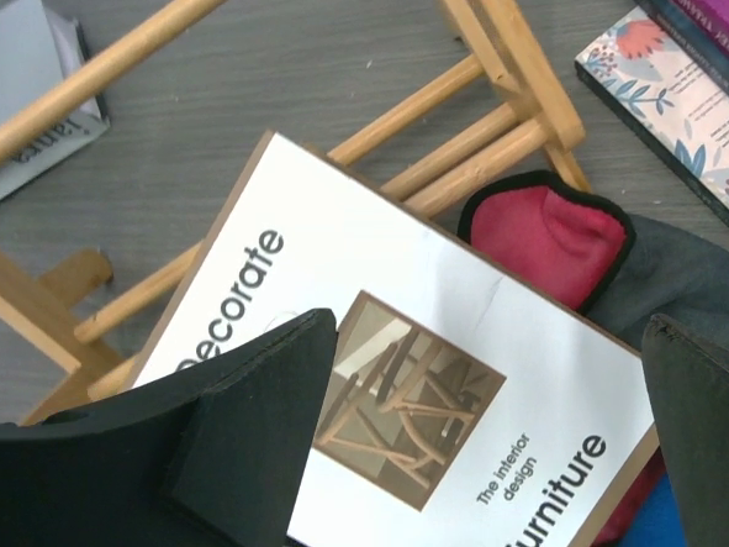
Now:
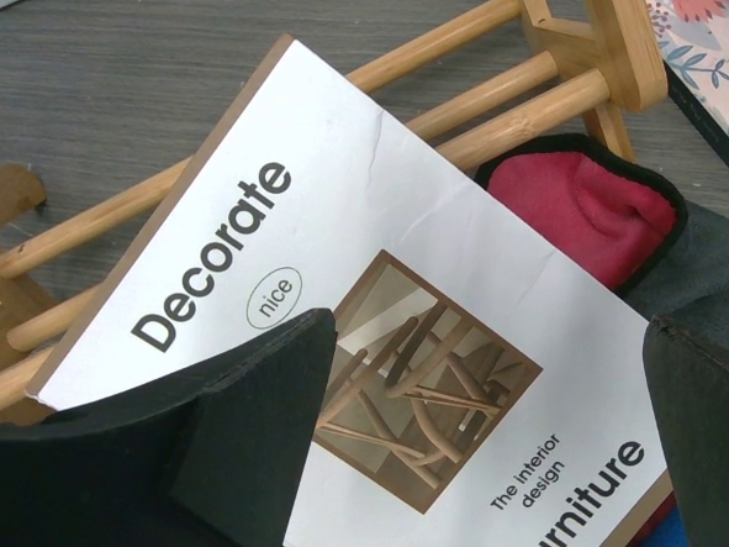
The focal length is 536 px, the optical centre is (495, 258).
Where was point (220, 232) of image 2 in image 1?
[233, 289]
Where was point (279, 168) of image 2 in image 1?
[273, 234]
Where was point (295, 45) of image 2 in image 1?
[275, 137]
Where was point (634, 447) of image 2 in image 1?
[596, 440]
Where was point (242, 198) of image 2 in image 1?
[247, 260]
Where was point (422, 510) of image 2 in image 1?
[419, 508]
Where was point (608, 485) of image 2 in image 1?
[578, 476]
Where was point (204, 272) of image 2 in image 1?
[224, 321]
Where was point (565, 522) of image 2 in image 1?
[544, 512]
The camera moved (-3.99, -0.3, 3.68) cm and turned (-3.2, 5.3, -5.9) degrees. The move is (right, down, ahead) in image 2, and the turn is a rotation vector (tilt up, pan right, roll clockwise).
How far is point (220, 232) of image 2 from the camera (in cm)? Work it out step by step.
Same point in image 1: (233, 289)
Lens distortion: small
Corrected for the turn = (233, 289) rotated by (3.2, -5.3, 5.9) degrees = (168, 229)
Disparity in x = 168 - 220 = -52 px
Pixels from centre = 168 - 495 = -327 px
Depth = (focal length · move right - pixels from centre · move ahead) / disparity = (536 · (-3.99) - (-327) · 3.68) / (-52) = (-2138.64 - (-1203.36)) / (-52) = -935.28 / (-52) = 18.0 cm
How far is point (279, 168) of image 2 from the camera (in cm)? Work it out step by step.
Same point in image 1: (273, 234)
Lens distortion: small
Corrected for the turn = (273, 234) rotated by (3.2, -5.3, 5.9) degrees = (217, 176)
Disparity in x = 217 - 279 = -62 px
Pixels from centre = 217 - 495 = -278 px
Depth = (focal length · move right - pixels from centre · move ahead) / disparity = (536 · (-3.99) - (-278) · 3.68) / (-62) = (-2138.64 - (-1023.04)) / (-62) = -1115.6 / (-62) = 18.0 cm
